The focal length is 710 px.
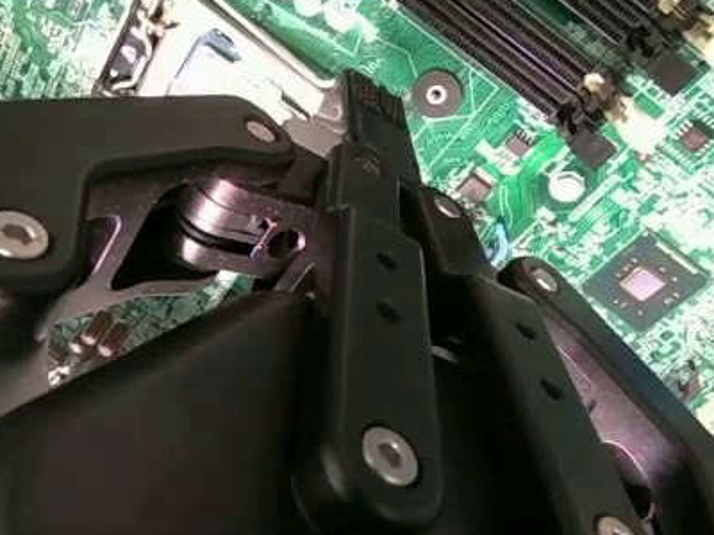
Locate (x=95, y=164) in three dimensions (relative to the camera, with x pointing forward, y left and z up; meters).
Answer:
(0.089, 0.034, 0.013)

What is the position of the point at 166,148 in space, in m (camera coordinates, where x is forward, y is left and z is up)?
(0.101, 0.028, 0.017)

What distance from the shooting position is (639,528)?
0.08 m

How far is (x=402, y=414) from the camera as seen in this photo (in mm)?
76

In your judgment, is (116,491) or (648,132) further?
(648,132)

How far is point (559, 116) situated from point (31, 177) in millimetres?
120

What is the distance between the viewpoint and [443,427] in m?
0.09

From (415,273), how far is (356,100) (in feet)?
0.20

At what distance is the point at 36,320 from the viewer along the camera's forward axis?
0.241 feet

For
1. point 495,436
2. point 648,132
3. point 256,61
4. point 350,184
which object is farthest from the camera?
point 256,61

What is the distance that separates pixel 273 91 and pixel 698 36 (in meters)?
0.09

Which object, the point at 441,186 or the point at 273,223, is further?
the point at 441,186

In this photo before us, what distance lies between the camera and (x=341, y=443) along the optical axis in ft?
0.22

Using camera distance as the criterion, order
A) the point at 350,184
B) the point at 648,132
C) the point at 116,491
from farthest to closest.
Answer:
the point at 648,132, the point at 350,184, the point at 116,491

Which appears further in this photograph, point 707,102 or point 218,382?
point 707,102

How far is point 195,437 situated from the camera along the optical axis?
0.225ft

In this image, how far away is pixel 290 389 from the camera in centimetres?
8.0

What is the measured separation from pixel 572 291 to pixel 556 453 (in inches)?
2.28

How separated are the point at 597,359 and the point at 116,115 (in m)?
0.09

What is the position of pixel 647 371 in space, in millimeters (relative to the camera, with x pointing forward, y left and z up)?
(126, -50, -18)

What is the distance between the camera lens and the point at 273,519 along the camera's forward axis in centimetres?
6.6

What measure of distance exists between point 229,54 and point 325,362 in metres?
0.12

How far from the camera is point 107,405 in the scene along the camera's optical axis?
6.6cm
